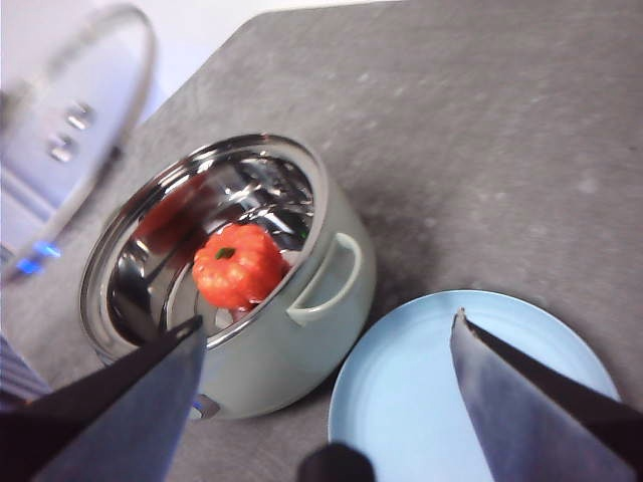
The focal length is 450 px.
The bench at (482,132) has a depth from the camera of 506 mm.
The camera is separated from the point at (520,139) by 478 mm.
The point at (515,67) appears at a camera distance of 548 mm.
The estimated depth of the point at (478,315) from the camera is 370 mm.
